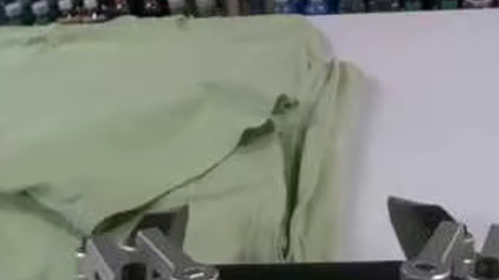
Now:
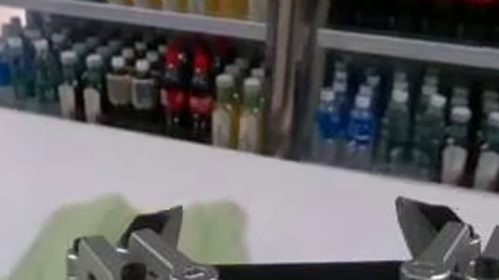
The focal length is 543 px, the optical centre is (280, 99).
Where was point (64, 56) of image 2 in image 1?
[8, 8]
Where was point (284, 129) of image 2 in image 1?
hidden
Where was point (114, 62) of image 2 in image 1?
[61, 5]
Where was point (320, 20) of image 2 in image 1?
out of view
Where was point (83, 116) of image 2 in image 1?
hidden
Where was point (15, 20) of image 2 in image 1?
out of view
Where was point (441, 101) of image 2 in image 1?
out of view
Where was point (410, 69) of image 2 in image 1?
out of view
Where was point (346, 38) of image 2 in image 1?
out of view
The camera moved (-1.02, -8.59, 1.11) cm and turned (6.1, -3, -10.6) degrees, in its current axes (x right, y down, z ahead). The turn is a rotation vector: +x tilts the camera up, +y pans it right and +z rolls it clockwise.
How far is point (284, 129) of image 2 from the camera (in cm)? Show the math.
Match in image 1: hidden, so can't triangulate
Depth ≈ 123.8 cm
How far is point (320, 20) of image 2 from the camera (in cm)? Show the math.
Match in image 1: out of view, so can't triangulate
Depth ≈ 118.2 cm
